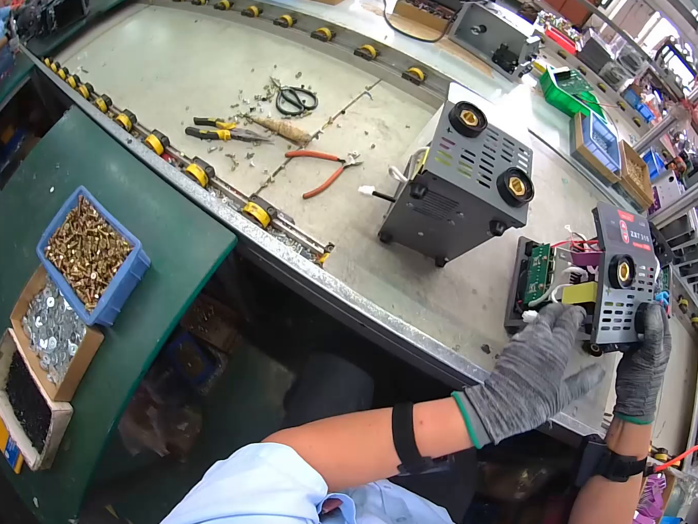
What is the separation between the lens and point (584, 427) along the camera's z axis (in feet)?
1.252

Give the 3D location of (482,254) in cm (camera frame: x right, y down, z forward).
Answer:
(21.9, -1.3, 48.4)

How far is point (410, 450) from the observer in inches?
10.31

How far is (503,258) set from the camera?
48.6 cm

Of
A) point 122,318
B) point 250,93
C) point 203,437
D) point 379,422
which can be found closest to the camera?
point 379,422

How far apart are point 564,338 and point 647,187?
866 mm

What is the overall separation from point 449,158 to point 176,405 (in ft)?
3.460

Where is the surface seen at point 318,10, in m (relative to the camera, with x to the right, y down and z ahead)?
(-0.117, -0.751, 0.720)

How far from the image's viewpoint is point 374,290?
43.8 centimetres

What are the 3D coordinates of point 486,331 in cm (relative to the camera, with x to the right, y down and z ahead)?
(20.8, 10.7, 43.7)

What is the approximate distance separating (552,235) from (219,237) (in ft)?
1.990

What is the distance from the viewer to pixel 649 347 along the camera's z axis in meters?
0.221

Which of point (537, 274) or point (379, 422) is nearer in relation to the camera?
point (379, 422)

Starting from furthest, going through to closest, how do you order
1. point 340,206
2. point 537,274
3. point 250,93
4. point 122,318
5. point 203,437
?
point 203,437 → point 250,93 → point 340,206 → point 537,274 → point 122,318

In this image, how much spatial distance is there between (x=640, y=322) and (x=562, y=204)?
408 millimetres

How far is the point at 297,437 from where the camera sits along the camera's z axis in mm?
281

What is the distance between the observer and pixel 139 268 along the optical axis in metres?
0.361

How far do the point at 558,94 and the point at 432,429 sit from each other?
962 mm

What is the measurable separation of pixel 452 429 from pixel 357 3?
3.744ft

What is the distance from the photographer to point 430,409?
284mm

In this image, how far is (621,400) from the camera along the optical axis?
0.829 feet

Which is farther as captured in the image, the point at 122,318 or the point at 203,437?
the point at 203,437
